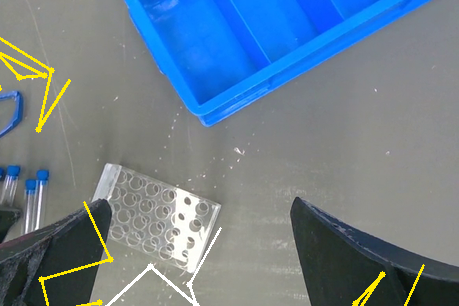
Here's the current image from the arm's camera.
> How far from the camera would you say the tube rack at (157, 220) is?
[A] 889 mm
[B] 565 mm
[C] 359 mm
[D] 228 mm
[C] 359 mm
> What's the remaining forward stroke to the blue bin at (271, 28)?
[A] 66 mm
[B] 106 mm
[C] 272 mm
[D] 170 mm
[C] 272 mm
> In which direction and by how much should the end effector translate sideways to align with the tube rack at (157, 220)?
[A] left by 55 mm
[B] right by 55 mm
[A] left by 55 mm
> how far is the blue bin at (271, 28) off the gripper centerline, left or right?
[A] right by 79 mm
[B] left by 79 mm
[A] right by 79 mm
